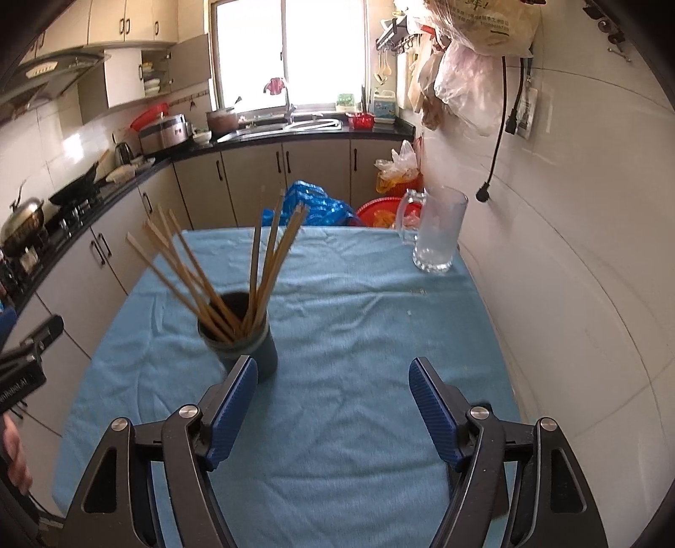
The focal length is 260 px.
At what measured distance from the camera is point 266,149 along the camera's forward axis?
1.236 meters

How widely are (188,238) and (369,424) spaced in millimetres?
585

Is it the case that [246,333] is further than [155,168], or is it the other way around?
[155,168]

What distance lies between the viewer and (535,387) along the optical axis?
0.370 metres

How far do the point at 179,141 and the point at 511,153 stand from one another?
167.9cm

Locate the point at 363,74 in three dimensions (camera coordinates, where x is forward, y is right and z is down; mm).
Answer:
(1347, 212, -1534)

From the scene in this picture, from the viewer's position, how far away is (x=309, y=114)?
58.20 inches

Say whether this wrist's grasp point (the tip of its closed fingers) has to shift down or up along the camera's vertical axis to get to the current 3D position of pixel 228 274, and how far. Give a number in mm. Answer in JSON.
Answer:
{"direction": "up", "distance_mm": 68}

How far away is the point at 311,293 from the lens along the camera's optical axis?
432mm

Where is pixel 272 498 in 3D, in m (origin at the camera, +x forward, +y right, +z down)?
(0.209, -0.066, 0.226)

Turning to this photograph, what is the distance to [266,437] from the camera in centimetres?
26.4

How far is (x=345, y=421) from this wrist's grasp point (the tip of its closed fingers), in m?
0.193

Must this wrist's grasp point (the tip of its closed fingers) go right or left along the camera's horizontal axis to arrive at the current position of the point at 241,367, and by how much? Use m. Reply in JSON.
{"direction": "left", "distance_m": 0.041}

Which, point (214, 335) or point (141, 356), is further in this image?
point (141, 356)

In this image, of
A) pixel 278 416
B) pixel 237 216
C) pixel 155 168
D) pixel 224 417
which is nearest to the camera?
pixel 224 417

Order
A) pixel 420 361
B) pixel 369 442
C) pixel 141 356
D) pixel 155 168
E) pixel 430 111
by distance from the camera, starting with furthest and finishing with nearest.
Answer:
pixel 155 168
pixel 430 111
pixel 141 356
pixel 369 442
pixel 420 361

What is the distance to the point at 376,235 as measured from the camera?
0.558m

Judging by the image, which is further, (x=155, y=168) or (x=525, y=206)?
(x=155, y=168)

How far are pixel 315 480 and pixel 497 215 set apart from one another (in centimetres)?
64.8

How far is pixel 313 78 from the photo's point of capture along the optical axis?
4.523 ft

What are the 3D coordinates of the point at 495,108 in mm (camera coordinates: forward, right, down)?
(388, 367, -413)

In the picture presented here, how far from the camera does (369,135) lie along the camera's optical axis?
1.173 metres

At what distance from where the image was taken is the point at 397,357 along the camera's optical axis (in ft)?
1.127

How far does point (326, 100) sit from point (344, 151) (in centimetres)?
68.8

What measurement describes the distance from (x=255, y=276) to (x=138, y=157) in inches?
73.58

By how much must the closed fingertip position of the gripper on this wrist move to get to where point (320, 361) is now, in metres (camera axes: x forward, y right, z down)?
(0.212, -0.018, 0.059)

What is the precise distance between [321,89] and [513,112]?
1599mm
